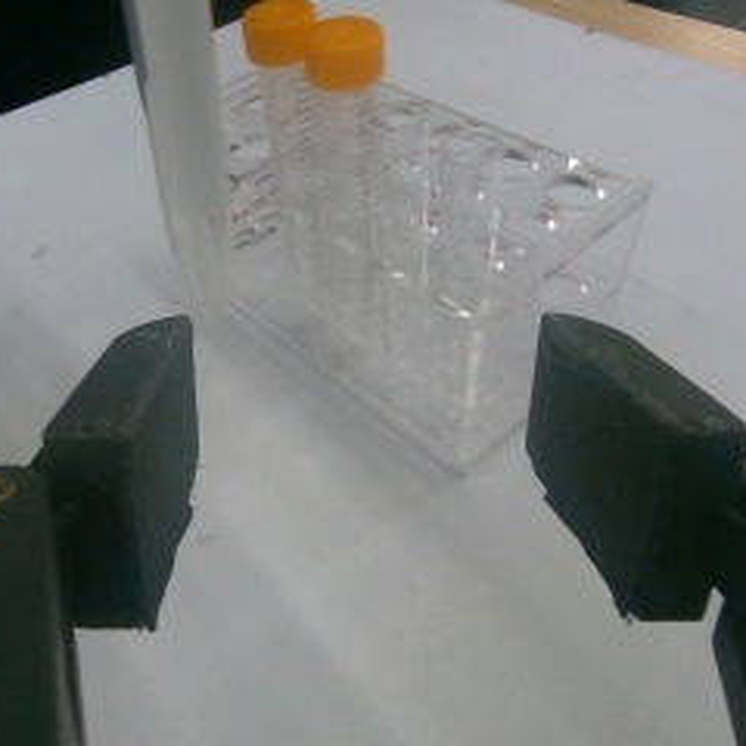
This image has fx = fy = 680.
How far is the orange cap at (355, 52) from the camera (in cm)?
17.5
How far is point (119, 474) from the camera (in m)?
0.074
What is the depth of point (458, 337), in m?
0.184
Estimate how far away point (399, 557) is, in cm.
20.5
